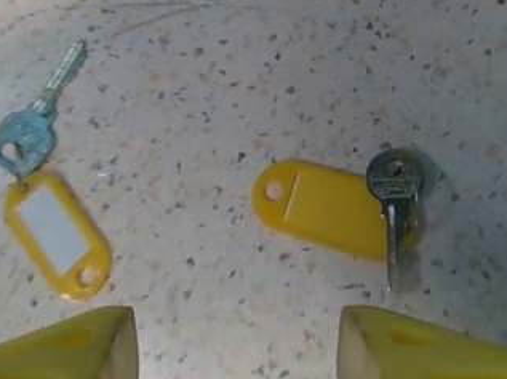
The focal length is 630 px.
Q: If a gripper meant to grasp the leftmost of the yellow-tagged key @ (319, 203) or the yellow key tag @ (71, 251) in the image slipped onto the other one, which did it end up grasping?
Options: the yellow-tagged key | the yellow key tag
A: the yellow-tagged key
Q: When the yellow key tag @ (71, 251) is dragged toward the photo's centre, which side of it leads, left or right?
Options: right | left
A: right
